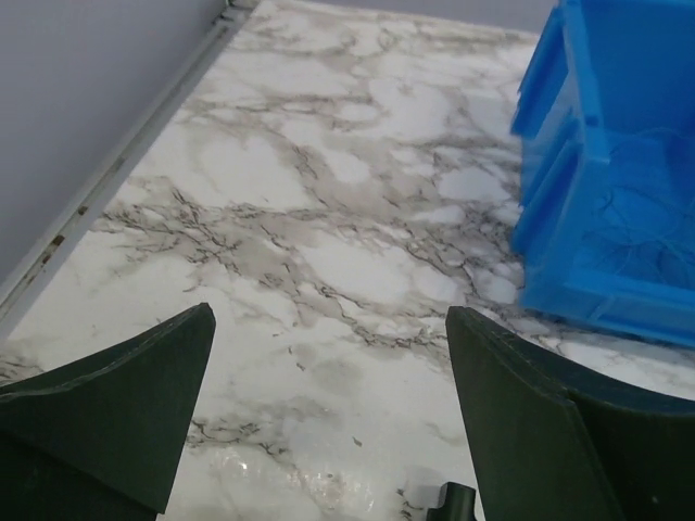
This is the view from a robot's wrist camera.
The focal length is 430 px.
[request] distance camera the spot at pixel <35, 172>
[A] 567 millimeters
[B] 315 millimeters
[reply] [B]
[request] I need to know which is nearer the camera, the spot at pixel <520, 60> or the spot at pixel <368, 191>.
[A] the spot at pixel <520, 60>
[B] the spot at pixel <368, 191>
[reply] [B]
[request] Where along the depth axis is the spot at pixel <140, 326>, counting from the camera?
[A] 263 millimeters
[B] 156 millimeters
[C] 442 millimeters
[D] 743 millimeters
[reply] [A]
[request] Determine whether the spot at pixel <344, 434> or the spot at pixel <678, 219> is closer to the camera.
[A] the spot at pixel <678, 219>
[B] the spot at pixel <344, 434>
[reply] [B]
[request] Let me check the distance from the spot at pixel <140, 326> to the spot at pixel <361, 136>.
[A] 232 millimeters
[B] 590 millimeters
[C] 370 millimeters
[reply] [A]
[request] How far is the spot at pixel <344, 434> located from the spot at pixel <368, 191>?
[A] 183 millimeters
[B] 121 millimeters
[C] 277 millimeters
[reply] [A]
